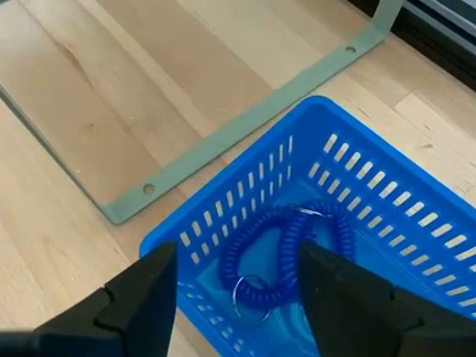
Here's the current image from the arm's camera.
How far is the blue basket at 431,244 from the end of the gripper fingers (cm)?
11.2
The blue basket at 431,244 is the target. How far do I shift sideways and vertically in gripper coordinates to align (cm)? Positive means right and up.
9.5, -2.4
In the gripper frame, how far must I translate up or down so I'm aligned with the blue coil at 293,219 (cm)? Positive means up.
-2.5
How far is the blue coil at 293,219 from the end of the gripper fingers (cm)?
9.4
